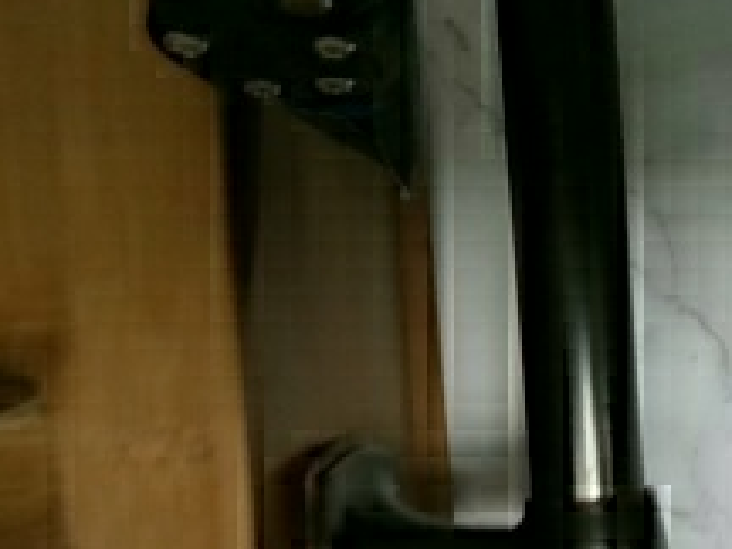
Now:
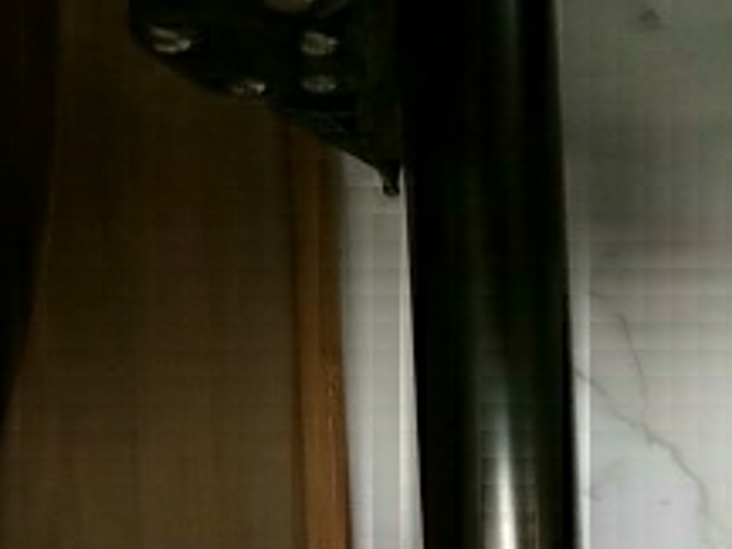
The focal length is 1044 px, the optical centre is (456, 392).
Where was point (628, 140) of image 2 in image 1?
[660, 67]
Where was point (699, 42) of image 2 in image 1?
out of view
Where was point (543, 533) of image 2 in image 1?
[610, 359]
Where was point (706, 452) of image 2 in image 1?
[726, 318]
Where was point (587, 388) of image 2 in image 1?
[630, 270]
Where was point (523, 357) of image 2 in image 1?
[593, 234]
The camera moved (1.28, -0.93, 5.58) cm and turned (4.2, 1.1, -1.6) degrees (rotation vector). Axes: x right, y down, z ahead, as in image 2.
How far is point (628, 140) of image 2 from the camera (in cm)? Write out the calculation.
In image 1: (660, 67)
Lens distortion: small
Without the rotation = (660, 67) rotated by (-4.2, -1.1, 1.6) degrees = (643, 156)
Parallax in y = 156 - 140 = 16 px
Pixels from centre = 156 - 392 = -236 px
Depth = (focal length × move down - pixels from centre × move ahead) / parallax = (1044 × (-0.93) - (-236) × 5.58) / 16 = (-970.92 - (-1316.88)) / 16 = 345.96 / 16 = 21.6 cm
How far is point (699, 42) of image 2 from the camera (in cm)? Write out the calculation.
In image 1: out of view, so can't triangulate
Depth ≈ 20.7 cm
